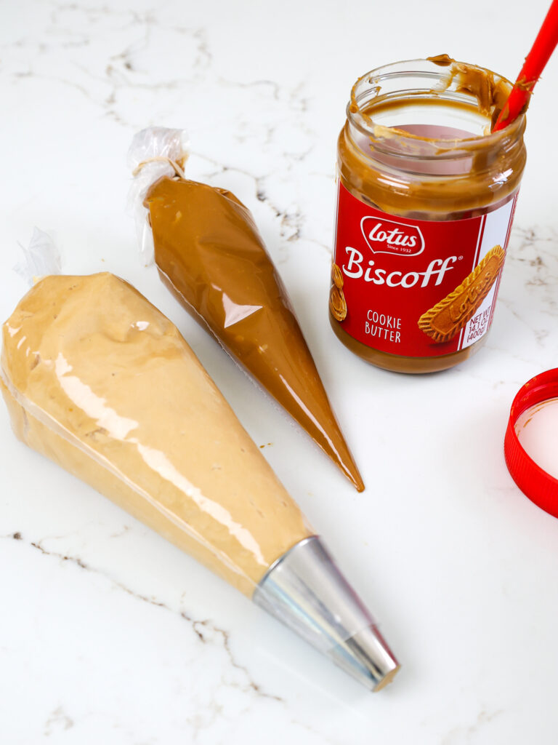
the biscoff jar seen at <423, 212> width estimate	7 centimetres
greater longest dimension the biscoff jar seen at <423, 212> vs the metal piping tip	the biscoff jar
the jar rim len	7 centimetres
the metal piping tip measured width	3 centimetres
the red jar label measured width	7 centimetres
